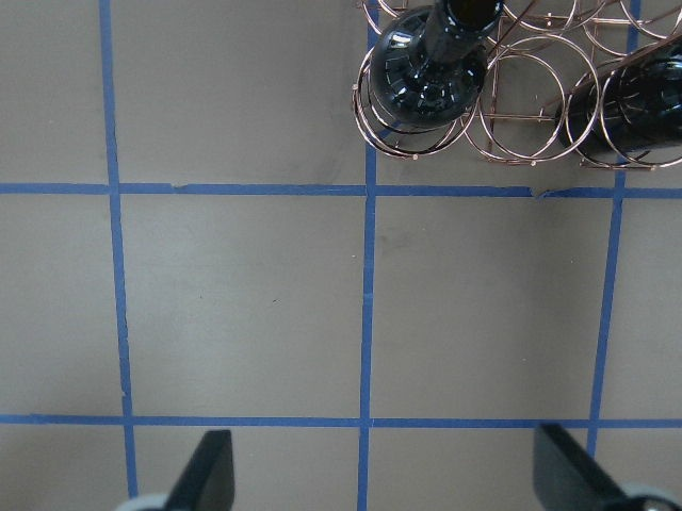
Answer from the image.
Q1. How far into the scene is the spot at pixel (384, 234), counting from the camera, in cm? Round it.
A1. ~48 centimetres

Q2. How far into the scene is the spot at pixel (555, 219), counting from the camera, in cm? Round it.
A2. ~47 centimetres

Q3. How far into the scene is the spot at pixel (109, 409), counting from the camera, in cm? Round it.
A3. ~51 centimetres

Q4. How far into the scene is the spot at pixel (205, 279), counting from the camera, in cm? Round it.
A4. ~48 centimetres

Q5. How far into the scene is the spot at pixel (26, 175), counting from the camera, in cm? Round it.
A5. ~47 centimetres

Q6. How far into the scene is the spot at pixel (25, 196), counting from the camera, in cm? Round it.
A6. ~47 centimetres

